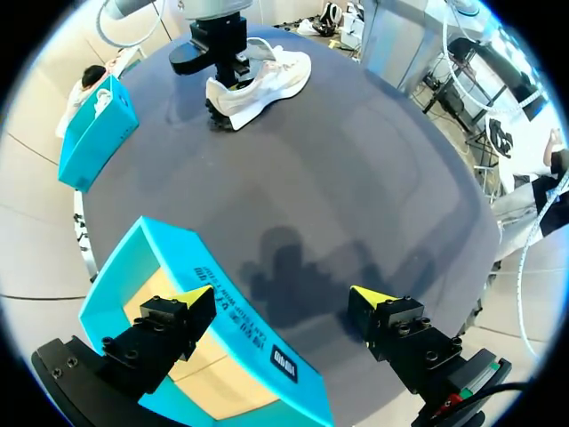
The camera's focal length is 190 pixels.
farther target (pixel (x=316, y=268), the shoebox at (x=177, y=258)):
pixel (x=316, y=268)
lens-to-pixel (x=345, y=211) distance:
31 centimeters
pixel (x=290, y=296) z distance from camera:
29 centimeters
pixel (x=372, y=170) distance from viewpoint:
33 centimeters
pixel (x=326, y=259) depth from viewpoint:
30 centimeters
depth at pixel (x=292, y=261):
30 centimeters
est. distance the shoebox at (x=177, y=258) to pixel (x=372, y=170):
36 centimeters
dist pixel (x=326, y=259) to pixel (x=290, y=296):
9 centimeters
